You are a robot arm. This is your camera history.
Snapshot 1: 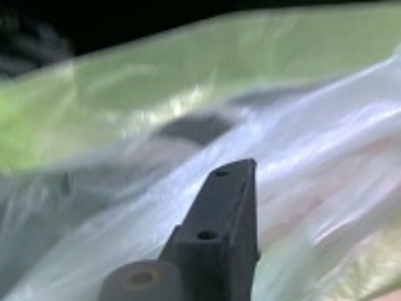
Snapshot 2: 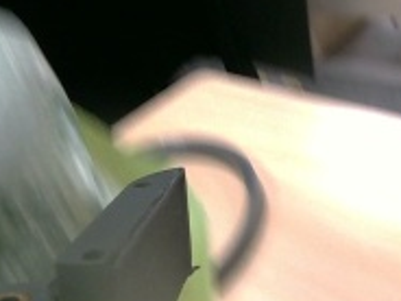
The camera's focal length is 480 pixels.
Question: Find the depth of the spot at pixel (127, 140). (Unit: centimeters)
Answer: 65.0cm

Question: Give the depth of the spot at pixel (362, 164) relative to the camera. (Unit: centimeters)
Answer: 46.2cm

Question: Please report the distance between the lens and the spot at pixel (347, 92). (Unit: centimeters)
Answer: 176.8cm

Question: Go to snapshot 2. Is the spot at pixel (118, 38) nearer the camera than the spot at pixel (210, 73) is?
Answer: Yes

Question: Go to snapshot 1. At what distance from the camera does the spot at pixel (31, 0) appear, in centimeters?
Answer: 116.3cm

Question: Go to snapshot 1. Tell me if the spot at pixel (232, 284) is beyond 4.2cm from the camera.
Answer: Yes

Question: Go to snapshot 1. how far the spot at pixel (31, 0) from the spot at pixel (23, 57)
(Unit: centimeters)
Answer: 97.2cm

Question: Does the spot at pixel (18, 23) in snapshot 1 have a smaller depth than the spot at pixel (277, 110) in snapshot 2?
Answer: Yes

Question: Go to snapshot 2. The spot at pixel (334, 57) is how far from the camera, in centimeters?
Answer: 201.6cm

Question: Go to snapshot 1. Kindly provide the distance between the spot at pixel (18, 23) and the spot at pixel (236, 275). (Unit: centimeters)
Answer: 24.8cm

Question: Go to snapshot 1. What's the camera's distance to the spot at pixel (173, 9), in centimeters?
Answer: 127.1cm

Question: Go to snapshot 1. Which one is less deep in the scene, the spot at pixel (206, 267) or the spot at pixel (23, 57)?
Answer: The spot at pixel (206, 267)

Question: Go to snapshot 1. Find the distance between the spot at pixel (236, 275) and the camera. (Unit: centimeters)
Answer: 8.5cm

